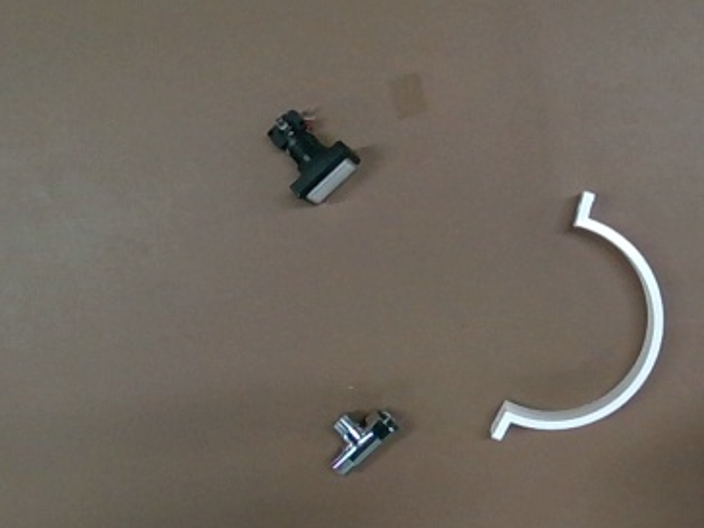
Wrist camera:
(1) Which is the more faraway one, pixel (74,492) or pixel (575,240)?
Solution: Pixel (74,492)
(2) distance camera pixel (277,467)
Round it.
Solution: 0.60 m
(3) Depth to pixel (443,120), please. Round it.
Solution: 0.56 m
